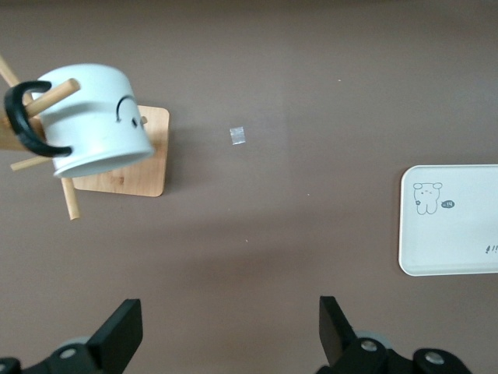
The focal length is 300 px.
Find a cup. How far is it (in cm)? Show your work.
Position in the image: (96, 135)
Edge pixels: (22, 142), (136, 101)
Size in pixels = √((136 - 22)² + (142 - 101)²) = 121 px
Physical size ≈ 10.5 cm
Distance = focal length · physical size / size in pixels = 300 · 10.5 / 121 = 26.0 cm
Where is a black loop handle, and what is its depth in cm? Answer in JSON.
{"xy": [26, 135], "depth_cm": 22.9}
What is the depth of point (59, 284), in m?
0.558
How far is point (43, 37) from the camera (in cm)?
52.6
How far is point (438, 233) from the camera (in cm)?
59.6
